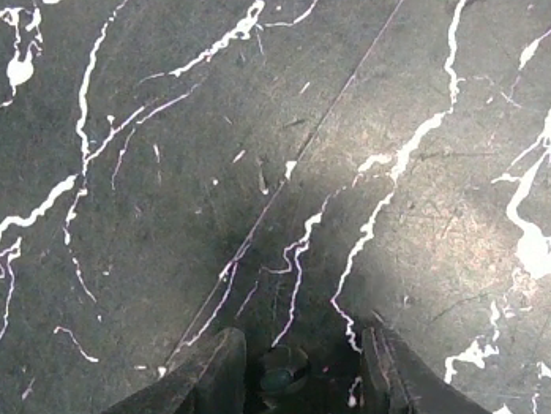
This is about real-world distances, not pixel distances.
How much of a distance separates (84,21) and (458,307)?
0.11m

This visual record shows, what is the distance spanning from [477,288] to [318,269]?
3.9cm

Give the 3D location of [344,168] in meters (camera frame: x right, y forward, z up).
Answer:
(0.017, 0.151, 0.009)

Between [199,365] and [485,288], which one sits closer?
[199,365]

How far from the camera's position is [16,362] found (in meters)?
0.16

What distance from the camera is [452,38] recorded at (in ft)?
0.49

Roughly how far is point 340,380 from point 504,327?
0.04 metres

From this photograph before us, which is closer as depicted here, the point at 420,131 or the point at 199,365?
the point at 199,365

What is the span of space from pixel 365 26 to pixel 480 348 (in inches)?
3.26

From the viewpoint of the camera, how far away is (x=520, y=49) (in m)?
0.15

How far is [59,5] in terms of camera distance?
0.16 m

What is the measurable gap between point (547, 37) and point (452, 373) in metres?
0.08

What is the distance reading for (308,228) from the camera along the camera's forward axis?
0.15 metres

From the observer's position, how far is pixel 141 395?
0.320 feet

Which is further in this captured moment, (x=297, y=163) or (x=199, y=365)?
(x=297, y=163)

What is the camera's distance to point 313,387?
0.15 metres

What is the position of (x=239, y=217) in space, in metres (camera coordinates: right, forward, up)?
(-0.009, 0.153, -0.003)

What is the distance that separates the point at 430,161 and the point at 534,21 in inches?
1.63

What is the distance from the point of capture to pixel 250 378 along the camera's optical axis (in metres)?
0.15

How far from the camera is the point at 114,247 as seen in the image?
156 mm

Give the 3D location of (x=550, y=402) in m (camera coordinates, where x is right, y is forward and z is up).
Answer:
(0.068, 0.145, -0.048)
